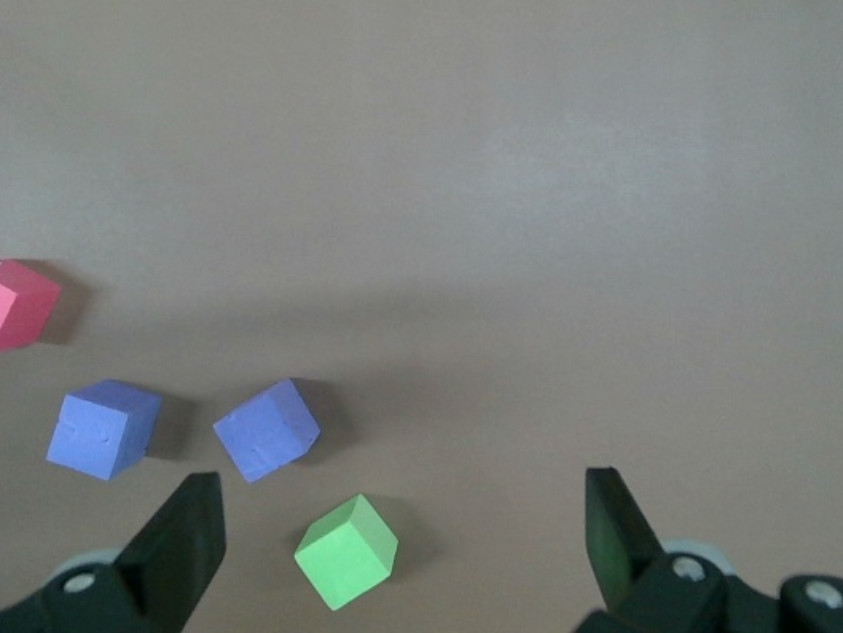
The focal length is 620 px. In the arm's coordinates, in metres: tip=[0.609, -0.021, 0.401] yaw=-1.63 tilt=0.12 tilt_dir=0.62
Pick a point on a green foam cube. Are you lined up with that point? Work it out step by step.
Green foam cube: at (346, 549)
Going straight down, the gripper lands at: (464, 307)
Error right in the image ≈ -0.101 m
Error up in the image ≈ -0.197 m
Image right, in the arm's axes = (cos(yaw), sin(yaw)) = (cos(-1.63), sin(-1.63)) = (-0.059, -0.998)
Image up, in the arm's axes = (-sin(yaw), cos(yaw)) = (0.998, -0.059)
Move = error right * image right + error up * image up = -0.101 * (-0.059, -0.998) + (-0.197) * (0.998, -0.059) = (-0.191, 0.112) m
Goal = tip + move = (0.609, -0.021) + (-0.191, 0.112) = (0.418, 0.091) m
Distance to move = sqrt((-0.191)^2 + 0.112^2) = 0.221 m
Lined up (within 0.02 m)? 0.221 >= 0.02, so no
